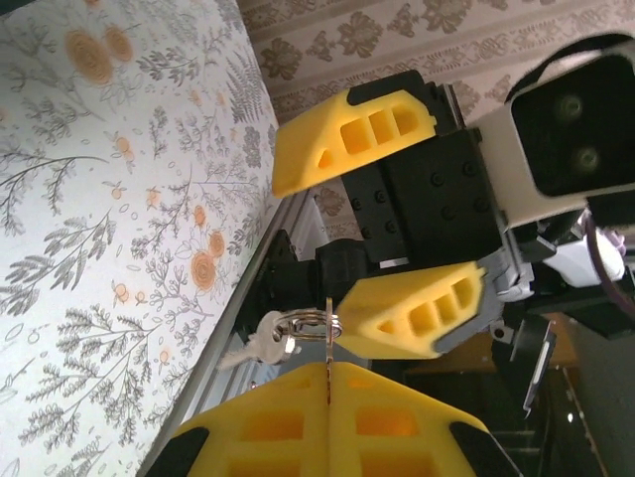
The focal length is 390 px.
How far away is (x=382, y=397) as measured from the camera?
72mm

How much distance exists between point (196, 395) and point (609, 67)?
0.359 metres

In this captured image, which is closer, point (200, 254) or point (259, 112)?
point (200, 254)

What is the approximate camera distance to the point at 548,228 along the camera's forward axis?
25.7 cm

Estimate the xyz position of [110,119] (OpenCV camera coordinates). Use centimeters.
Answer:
(-16.4, -9.3, 29.9)

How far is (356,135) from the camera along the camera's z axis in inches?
5.31

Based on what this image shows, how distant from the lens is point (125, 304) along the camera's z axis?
286 mm

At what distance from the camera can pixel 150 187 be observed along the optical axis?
33.0cm

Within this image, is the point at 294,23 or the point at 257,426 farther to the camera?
the point at 294,23

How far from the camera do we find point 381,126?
0.139m

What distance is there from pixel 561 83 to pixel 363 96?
0.068 m

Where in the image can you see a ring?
[306,322]

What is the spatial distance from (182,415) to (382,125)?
30.0 cm

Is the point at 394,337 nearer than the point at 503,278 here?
Yes

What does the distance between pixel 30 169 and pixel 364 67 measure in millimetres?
534

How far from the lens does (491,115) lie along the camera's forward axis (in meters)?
0.157

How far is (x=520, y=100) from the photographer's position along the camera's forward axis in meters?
0.145

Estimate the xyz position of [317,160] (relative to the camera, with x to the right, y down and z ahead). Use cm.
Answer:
(-0.1, -2.5, 12.2)
